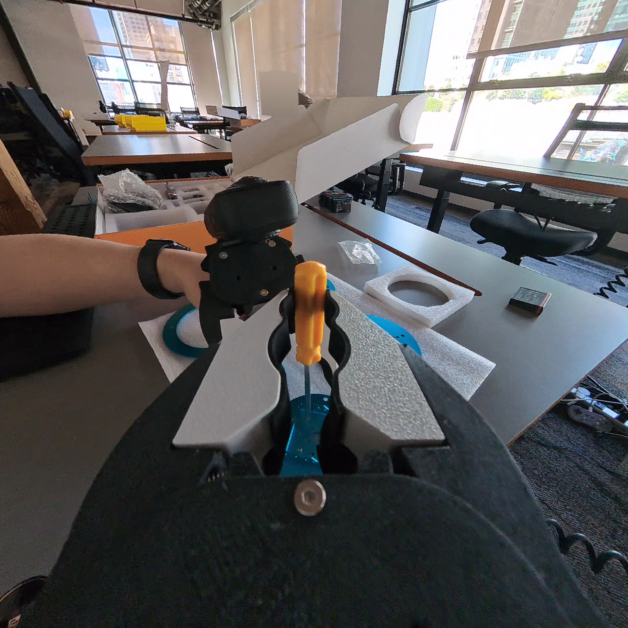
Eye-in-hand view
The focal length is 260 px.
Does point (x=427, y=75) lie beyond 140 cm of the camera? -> Yes
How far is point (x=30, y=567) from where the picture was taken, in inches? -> Close to 6.0 in.
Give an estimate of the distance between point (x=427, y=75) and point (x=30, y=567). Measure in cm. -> The distance is about 479.3 cm.
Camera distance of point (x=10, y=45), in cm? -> Around 469.2 cm.
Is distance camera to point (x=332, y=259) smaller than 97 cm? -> Yes
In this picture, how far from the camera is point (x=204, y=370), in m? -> Point (x=204, y=370) sits about 0.083 m away.
